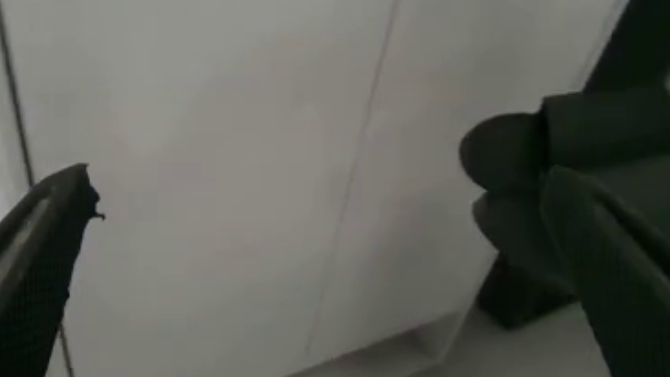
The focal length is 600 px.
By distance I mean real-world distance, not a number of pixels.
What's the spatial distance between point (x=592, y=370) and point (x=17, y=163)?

Somewhere around 0.843 m.

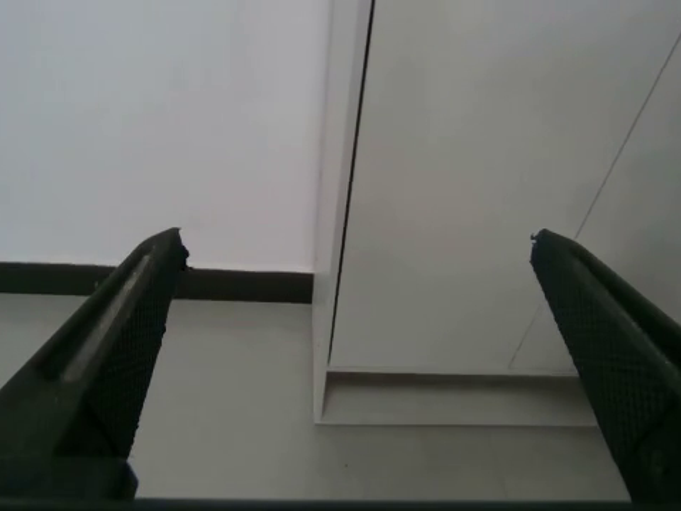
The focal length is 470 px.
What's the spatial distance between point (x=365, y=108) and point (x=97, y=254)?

Somewhere around 0.545 m.

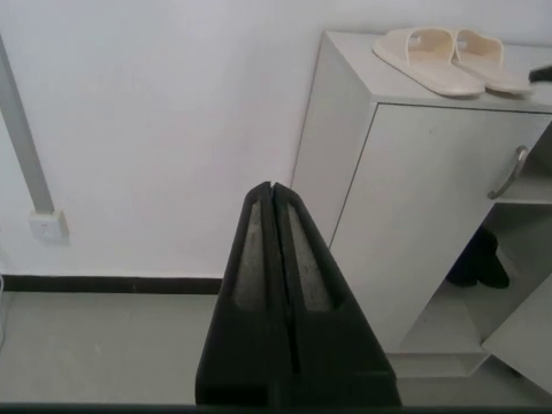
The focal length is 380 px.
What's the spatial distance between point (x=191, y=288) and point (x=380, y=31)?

Somewhere around 0.721 m.

